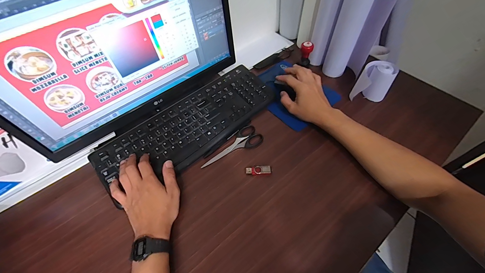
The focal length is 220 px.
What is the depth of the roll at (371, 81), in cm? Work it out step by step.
Opposite edges: (349, 98), (398, 68)
Real size parallel to the image plane ~ 14.3 cm
Size in the image = sqrt((398 - 349)**2 + (98 - 68)**2) = 57 px
Distance from the camera = focal length * real size / size in the image = 220 * 14.3 / 57 = 55.2 cm
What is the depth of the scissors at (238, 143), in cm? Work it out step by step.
Opposite edges: (201, 166), (262, 141)
Real size parallel to the image plane ~ 15.1 cm
Size in the image = sqrt((262 - 201)**2 + (166 - 141)**2) = 66 px
Distance from the camera = focal length * real size / size in the image = 220 * 15.1 / 66 = 50.3 cm
